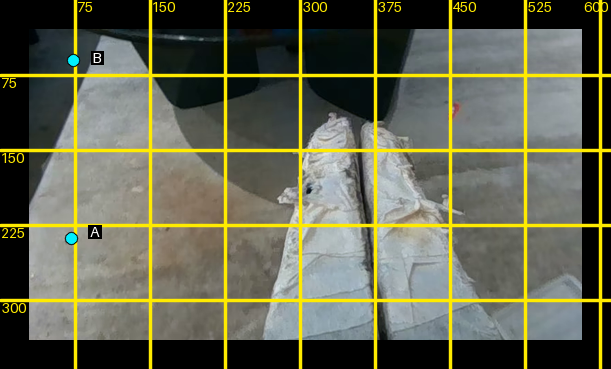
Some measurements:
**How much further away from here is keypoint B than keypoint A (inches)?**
17.6 inches

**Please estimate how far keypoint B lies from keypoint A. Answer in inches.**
28.2 inches

